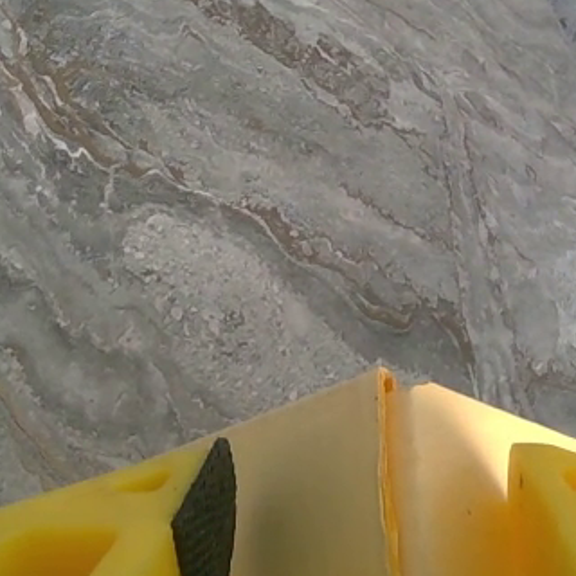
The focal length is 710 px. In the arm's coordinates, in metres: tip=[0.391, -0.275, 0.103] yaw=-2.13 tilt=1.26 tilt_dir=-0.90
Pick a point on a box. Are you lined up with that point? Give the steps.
Box: at (387, 494)
Spot straight below the gripper: (360, 488)
Gap right in the picture ~ -0.005 m (as if seen from straight overhead; perspective puts the point's pixel right of the landing spot)
Gap up in the picture ~ -0.004 m
Picture right, in the arm's axes = (cos(yaw), sin(yaw)) = (cos(-2.13), sin(-2.13)) = (-0.531, -0.848)
Picture up, in the arm's axes = (-sin(yaw), cos(yaw)) = (0.848, -0.531)
Move = gap right * picture right + gap up * picture up = -0.005 * (-0.531, -0.848) + (-0.004) * (0.848, -0.531) = (-0.001, 0.006) m
Goal = tip + move = (0.391, -0.275) + (-0.001, 0.006) = (0.390, -0.269) m
Distance to move = sqrt((-0.001)**2 + 0.006**2) = 0.006 m
Lined up (within 0.02 m)? 0.006 < 0.02, so yes
